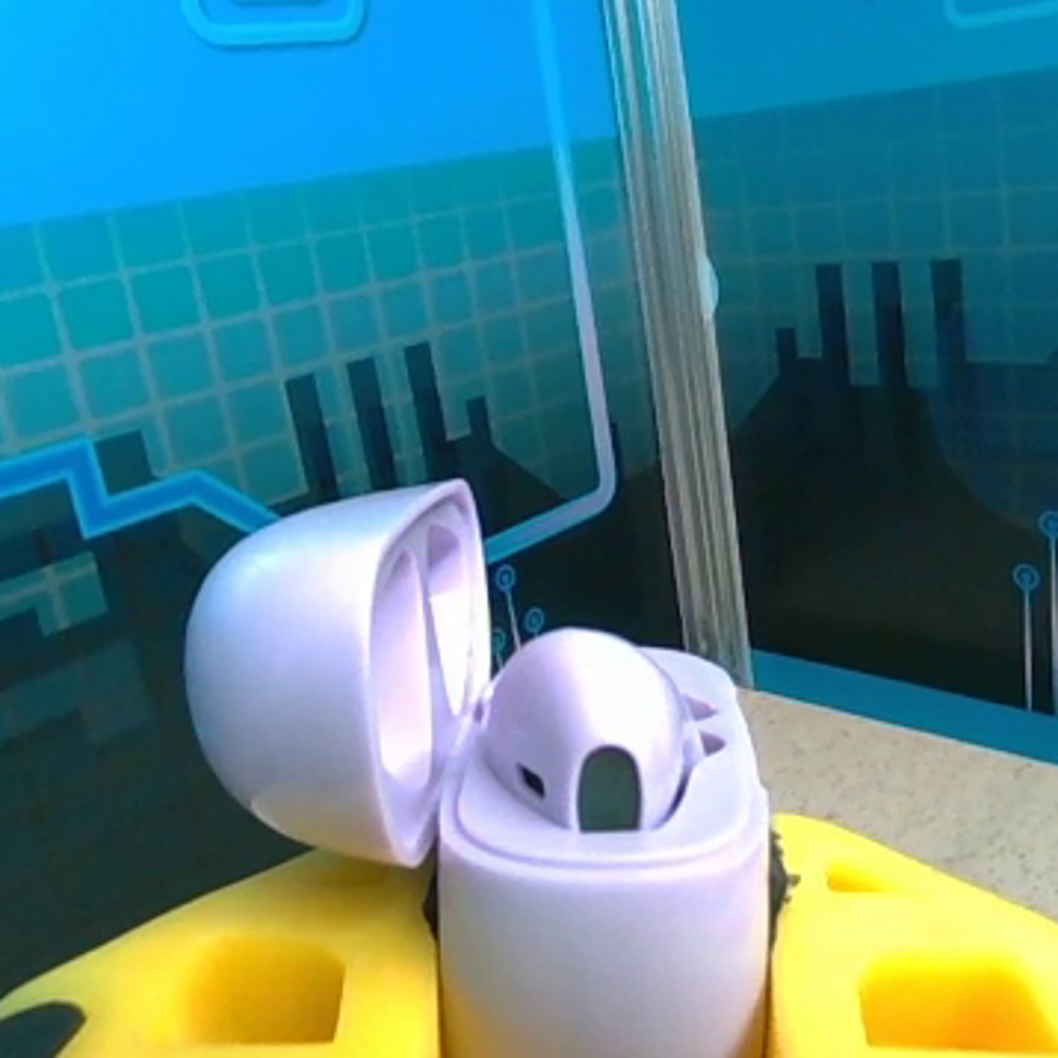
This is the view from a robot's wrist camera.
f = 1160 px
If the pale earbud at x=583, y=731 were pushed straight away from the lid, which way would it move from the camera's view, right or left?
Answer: Right
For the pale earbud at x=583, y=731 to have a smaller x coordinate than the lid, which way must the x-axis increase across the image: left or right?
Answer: Left
